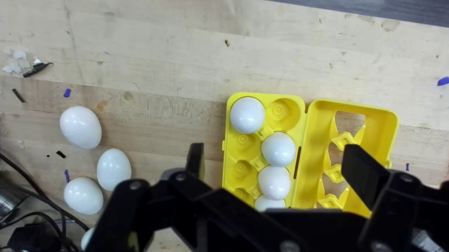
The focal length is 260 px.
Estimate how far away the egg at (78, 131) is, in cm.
34.2
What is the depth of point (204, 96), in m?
0.359
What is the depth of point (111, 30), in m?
0.328
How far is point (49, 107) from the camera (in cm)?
36.1
